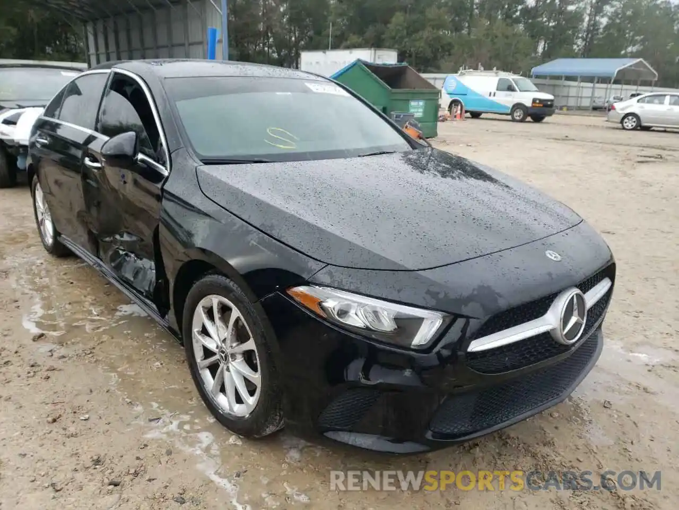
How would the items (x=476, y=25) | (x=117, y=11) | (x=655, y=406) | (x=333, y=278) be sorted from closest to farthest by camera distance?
1. (x=333, y=278)
2. (x=655, y=406)
3. (x=117, y=11)
4. (x=476, y=25)

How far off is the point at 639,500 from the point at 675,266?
10.6 ft

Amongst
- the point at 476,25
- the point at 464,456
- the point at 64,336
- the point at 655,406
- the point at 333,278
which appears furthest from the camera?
the point at 476,25

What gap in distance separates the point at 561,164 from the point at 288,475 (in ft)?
33.2

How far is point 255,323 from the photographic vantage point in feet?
6.72

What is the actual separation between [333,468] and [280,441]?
0.28 metres

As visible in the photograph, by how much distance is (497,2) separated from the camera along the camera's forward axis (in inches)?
2544

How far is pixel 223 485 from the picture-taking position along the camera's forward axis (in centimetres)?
210

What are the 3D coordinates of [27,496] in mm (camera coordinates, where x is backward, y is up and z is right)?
(-2020, -904, -1168)

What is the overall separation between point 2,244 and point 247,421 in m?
3.88

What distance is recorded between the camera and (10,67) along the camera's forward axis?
7.62 meters

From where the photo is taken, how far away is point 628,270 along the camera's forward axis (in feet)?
15.1

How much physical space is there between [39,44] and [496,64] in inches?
1511

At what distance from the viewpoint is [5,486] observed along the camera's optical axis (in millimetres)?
2068

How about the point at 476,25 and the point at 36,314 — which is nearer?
the point at 36,314

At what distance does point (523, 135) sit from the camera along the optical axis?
1683cm

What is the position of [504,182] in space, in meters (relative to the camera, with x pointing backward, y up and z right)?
(-2.95, 0.40, 0.90)

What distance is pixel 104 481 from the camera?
6.91 ft

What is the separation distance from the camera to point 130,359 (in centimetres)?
300

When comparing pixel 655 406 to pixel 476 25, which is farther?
pixel 476 25

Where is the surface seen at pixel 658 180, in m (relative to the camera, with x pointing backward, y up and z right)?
(-9.04, 1.24, 5.33)

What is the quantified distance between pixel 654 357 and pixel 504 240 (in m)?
1.74

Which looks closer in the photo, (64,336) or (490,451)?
(490,451)
